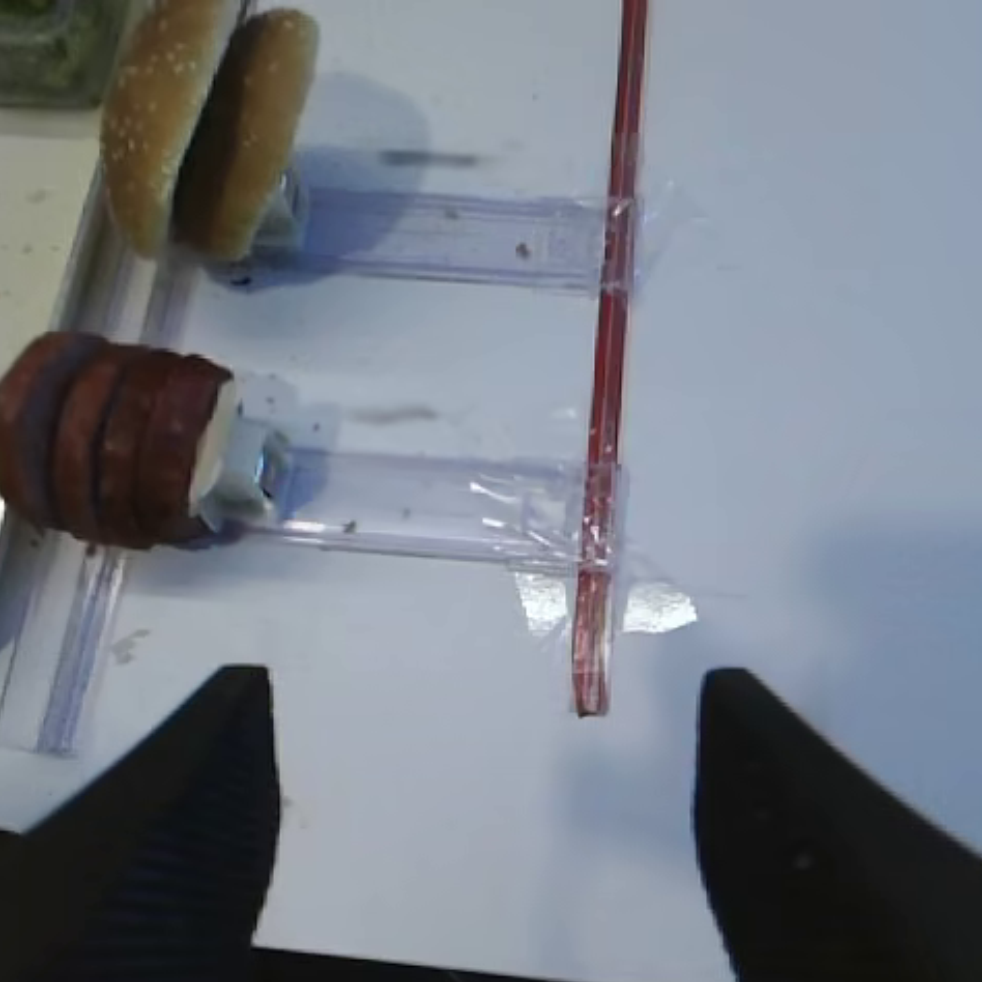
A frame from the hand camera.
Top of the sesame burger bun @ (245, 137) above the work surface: 0.09 m.
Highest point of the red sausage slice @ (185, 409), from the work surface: 0.06 m.
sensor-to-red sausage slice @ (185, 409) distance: 0.31 m.
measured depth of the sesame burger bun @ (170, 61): 0.29 m.
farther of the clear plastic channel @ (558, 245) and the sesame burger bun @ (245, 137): The clear plastic channel.
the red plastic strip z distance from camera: 0.34 m.
